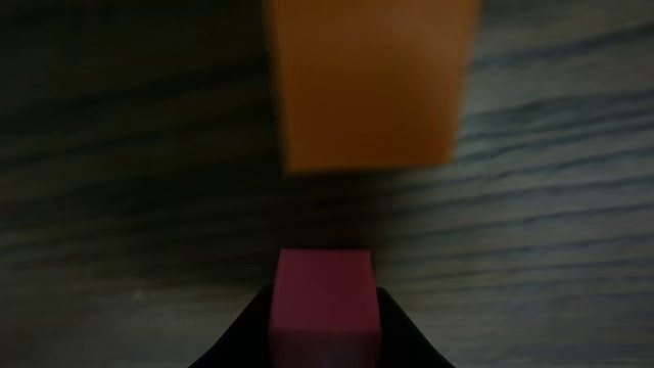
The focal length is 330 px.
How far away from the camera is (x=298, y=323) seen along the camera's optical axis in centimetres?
7.4

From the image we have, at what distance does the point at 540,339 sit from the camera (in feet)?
0.372

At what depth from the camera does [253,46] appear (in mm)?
68

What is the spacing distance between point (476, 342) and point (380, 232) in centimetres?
6.1

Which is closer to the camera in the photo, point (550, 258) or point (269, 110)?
point (269, 110)

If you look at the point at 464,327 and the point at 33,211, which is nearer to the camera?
the point at 33,211

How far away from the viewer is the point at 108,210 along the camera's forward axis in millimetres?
90

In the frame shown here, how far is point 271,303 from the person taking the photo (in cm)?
8.5

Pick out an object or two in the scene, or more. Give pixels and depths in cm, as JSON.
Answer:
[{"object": "pink cube", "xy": [326, 300], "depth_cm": 7.9}, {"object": "orange cube", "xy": [369, 83], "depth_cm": 4.6}]

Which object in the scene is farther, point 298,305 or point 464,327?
point 464,327

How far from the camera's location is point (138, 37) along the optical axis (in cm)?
6.7

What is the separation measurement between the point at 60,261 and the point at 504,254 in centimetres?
13.2

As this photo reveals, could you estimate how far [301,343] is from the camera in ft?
0.243

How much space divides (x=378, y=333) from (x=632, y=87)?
76 millimetres

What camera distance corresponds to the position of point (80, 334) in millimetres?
118

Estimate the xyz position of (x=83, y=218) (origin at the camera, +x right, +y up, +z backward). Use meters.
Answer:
(-0.066, -0.009, -0.091)

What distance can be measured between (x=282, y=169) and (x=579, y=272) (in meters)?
0.093

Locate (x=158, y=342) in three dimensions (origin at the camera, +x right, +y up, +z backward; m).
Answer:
(-0.058, -0.058, -0.120)
